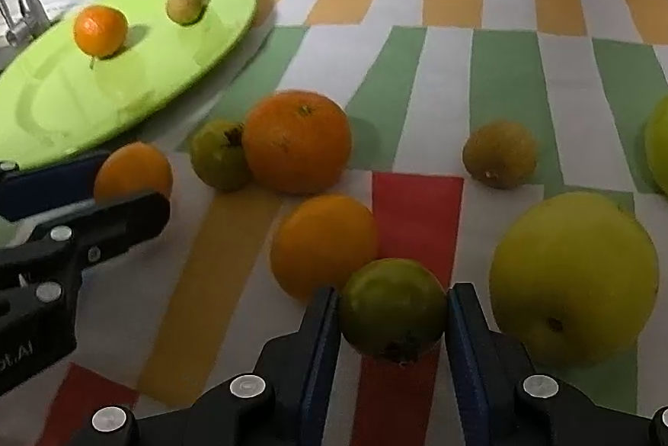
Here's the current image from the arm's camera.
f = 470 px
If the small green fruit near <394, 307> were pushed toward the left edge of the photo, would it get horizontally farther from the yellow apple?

Yes.

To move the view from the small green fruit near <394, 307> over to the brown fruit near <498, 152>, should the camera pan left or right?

Right.

